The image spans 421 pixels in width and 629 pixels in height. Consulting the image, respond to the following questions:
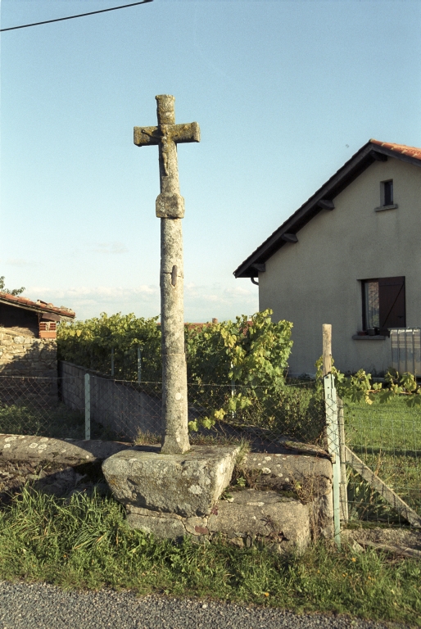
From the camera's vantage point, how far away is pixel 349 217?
14.1 m

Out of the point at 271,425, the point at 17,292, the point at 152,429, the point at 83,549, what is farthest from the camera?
the point at 17,292

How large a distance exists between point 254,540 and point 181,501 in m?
0.59

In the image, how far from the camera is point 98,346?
425 inches

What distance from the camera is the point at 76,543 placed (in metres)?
4.20

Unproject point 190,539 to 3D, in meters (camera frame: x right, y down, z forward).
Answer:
(-0.15, 1.65, 4.20)

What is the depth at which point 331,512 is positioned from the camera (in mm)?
4492

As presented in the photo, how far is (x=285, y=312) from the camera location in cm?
1561

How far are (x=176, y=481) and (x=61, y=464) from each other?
1461 millimetres

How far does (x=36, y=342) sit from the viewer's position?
526 inches

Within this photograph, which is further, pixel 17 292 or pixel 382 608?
pixel 17 292

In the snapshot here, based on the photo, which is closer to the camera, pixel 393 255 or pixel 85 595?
pixel 85 595

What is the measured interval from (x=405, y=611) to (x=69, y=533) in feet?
7.99

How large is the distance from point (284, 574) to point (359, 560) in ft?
1.82

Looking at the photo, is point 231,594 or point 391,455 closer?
point 231,594

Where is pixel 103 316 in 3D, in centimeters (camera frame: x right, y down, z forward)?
(-223, 4, 1191)

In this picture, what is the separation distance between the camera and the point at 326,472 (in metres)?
4.61

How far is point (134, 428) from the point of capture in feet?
25.7

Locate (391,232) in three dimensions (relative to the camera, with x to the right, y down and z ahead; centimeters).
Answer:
(419, -190, 1317)

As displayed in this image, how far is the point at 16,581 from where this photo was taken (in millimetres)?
3988

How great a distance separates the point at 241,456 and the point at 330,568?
1.20 meters

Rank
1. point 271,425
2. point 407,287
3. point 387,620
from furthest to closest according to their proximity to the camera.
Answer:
1. point 407,287
2. point 271,425
3. point 387,620

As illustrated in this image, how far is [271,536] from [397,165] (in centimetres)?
1099
